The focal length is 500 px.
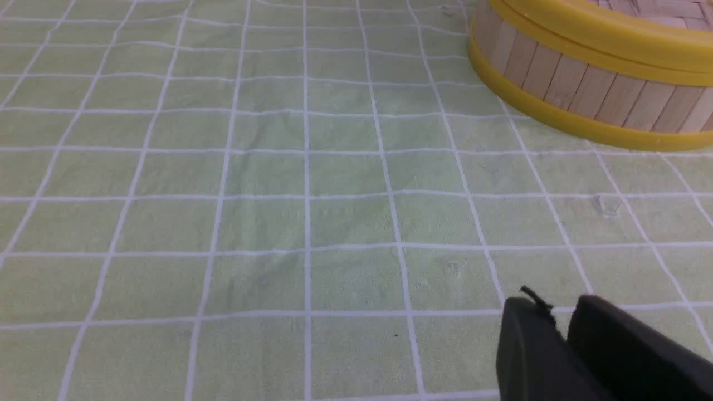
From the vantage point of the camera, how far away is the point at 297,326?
22.8cm

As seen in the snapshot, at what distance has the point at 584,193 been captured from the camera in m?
0.31

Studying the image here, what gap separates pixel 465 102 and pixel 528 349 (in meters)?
0.29

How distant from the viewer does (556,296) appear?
251mm

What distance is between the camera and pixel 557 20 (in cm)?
31.2

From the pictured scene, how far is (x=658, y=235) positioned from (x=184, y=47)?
0.35 meters

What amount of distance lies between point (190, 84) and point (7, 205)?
0.14 metres

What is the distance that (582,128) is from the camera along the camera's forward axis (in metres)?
0.34

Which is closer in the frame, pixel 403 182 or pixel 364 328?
pixel 364 328

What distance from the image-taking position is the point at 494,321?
0.24 meters

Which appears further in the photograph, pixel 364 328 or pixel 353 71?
pixel 353 71

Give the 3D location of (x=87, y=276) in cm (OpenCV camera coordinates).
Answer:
(-12.7, 3.3, 23.7)

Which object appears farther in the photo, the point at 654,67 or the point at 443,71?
the point at 443,71

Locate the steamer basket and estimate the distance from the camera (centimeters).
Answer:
(584,94), 32.5 centimeters

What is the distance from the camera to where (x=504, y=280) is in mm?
255

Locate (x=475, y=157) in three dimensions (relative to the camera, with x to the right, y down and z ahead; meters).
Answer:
(0.075, -0.031, 0.322)

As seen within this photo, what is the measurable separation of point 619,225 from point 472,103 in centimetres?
13.2

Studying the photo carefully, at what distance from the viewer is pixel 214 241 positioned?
25.7 centimetres
